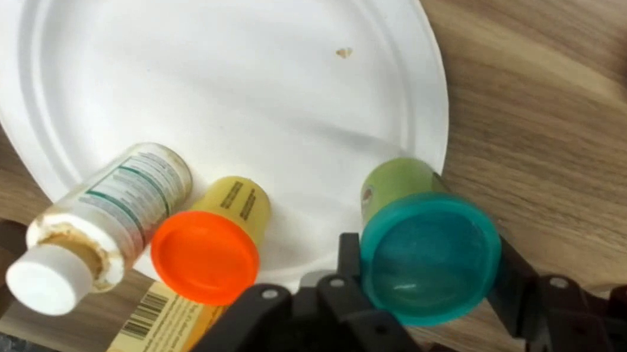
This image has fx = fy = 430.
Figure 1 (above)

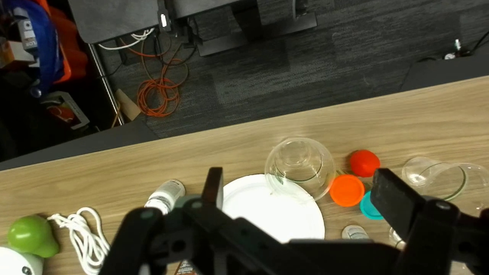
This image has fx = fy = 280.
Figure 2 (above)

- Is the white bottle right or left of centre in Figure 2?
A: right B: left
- A
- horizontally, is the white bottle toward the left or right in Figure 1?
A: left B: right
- A
